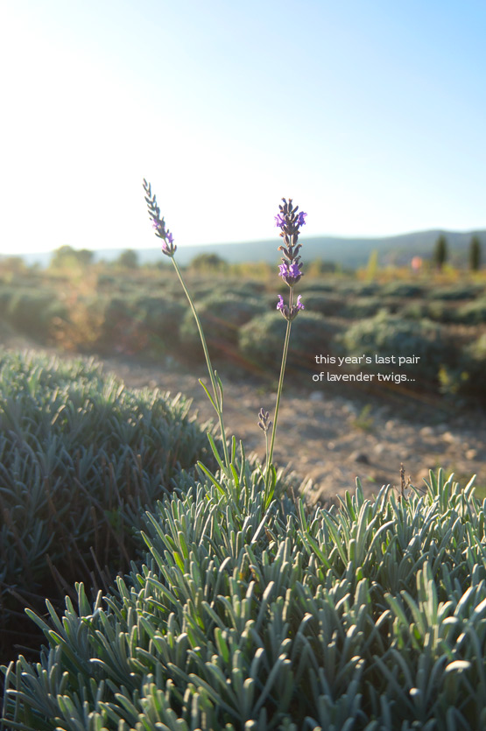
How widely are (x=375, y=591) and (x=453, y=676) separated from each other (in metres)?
0.30

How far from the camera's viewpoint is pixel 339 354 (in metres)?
6.90

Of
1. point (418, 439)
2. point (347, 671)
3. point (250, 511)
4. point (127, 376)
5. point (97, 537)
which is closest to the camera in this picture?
point (347, 671)

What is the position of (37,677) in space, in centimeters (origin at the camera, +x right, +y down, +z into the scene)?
(-51, 78, 124)

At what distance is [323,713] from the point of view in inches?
33.5

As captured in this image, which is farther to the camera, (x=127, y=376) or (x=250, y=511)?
(x=127, y=376)

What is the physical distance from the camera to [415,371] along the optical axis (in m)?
6.20

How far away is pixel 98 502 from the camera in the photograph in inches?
75.4

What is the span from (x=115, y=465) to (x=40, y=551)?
42 centimetres

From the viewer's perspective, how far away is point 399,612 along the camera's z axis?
946mm

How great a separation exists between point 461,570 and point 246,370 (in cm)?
619

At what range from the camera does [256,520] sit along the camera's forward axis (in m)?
1.40

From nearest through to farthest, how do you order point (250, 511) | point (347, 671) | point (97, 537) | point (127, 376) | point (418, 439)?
point (347, 671) < point (250, 511) < point (97, 537) < point (418, 439) < point (127, 376)

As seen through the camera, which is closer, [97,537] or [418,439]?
[97,537]

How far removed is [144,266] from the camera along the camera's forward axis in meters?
34.8

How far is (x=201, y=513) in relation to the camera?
1.45 metres

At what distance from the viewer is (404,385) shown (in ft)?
20.5

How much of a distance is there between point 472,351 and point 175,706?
18.5 feet

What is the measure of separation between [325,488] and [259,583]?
92.8 inches

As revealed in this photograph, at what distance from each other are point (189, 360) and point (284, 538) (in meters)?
6.81

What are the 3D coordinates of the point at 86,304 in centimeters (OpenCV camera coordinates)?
(-291, -114, 920)

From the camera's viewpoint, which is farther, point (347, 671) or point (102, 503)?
point (102, 503)

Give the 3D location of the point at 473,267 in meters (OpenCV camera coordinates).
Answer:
(13.95, -5.94, 30.00)
